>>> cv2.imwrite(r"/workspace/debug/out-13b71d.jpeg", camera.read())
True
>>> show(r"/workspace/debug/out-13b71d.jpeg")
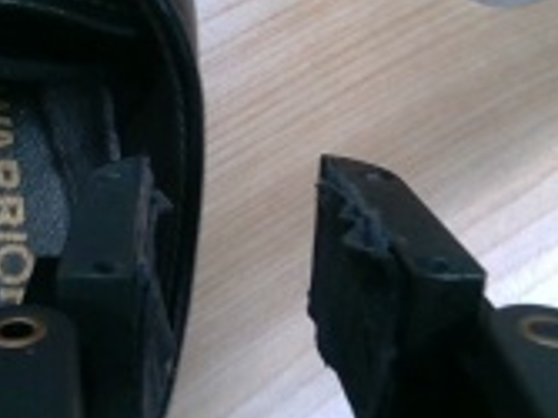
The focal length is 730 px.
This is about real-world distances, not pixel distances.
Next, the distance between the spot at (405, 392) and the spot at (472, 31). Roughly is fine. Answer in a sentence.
I get 16 centimetres.
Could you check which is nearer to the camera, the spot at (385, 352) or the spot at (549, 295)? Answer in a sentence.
I'd say the spot at (385, 352).
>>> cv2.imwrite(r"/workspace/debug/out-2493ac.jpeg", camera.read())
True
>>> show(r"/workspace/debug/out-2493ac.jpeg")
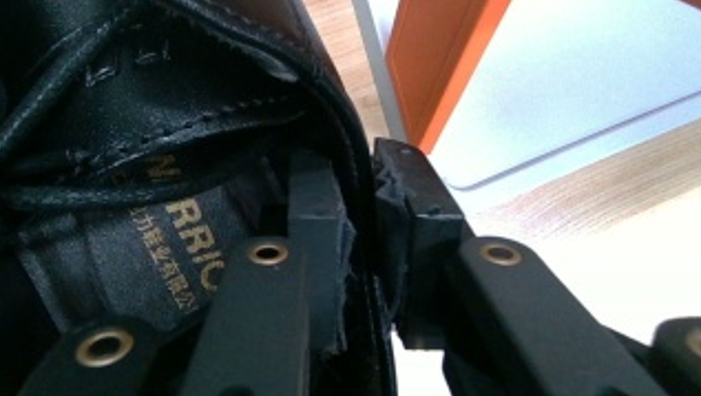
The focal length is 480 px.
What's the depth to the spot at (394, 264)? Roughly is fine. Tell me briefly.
Roughly 9 centimetres.
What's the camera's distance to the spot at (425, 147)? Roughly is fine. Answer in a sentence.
The camera is 16 centimetres from the spot at (425, 147).
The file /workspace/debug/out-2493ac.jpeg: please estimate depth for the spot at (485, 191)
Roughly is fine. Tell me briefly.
About 19 centimetres.
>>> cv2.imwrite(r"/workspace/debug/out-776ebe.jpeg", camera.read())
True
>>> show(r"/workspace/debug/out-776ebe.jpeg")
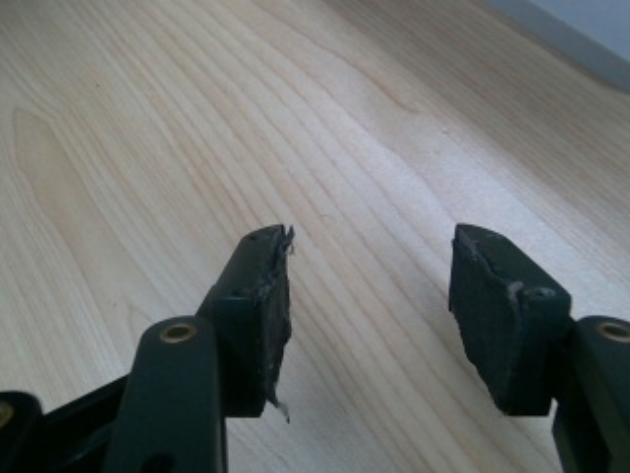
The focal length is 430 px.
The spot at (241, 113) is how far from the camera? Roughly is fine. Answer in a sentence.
I'd say 18 centimetres.
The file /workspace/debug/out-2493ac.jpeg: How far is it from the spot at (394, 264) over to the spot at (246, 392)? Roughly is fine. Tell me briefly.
Just about 4 centimetres.
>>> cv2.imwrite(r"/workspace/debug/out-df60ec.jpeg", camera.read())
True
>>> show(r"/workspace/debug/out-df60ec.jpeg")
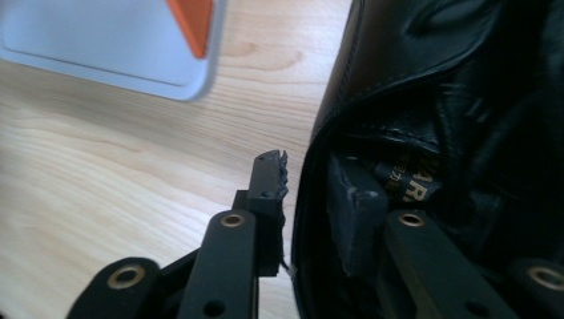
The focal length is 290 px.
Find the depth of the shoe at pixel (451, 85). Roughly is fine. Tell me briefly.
8 centimetres, roughly.
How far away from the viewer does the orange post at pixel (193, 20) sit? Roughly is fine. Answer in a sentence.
It's about 17 centimetres away.
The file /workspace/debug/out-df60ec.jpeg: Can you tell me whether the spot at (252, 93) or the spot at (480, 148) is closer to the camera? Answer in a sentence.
The spot at (480, 148) is nearer.
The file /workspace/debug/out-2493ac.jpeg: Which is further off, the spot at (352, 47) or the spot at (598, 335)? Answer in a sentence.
The spot at (352, 47) is the farther one.
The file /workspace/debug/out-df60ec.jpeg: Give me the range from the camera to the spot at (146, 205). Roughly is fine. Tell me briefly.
Looks like 24 centimetres.
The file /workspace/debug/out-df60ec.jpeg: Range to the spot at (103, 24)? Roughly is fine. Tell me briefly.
About 22 centimetres from the camera.
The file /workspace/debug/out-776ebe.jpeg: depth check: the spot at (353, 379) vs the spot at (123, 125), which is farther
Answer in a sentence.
The spot at (123, 125) is the more distant one.
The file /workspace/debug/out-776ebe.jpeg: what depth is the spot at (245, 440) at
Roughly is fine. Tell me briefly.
Estimated at 14 centimetres.
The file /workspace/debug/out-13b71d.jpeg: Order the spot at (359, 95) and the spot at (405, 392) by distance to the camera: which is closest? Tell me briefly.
Should be the spot at (405, 392).
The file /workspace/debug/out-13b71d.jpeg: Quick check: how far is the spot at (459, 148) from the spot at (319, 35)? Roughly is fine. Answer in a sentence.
I'd say 5 centimetres.
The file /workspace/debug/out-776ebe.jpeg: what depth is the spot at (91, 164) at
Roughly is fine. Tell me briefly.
Maybe 19 centimetres.
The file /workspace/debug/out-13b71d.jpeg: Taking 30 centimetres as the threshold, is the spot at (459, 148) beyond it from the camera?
No
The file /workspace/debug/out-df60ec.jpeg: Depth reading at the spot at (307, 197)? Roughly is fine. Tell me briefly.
About 9 centimetres.
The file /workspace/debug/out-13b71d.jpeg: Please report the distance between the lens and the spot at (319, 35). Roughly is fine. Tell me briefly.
Depth: 21 centimetres.
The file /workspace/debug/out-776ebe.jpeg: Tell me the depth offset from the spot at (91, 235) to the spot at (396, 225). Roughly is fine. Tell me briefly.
Close to -4 centimetres.
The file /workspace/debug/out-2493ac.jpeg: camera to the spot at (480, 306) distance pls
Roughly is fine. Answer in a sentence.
That's 7 centimetres.
